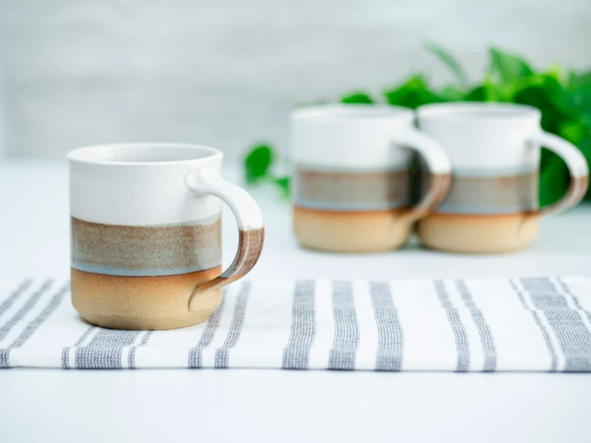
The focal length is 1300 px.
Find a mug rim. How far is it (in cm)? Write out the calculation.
Location: (96, 149)
Opposite edges: (66, 156), (222, 152)
Size in the image = √((222 - 66)² + (156 - 152)²) = 156 px
Physical size ≈ 8.7 cm
Distance = focal length × physical size / size in the image = 1300 × 8.7 / 156 = 72.5 cm
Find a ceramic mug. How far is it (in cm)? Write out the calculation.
Location: (153, 234)
Opposite edges: (139, 327), (167, 145)
Size in the image = √((167 - 139)² + (327 - 145)²) = 184 px
Physical size ≈ 10.0 cm
Distance = focal length × physical size / size in the image = 1300 × 10.0 / 184 = 70.7 cm
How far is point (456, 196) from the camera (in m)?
0.897
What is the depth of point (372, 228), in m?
0.897
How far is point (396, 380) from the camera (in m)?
0.656
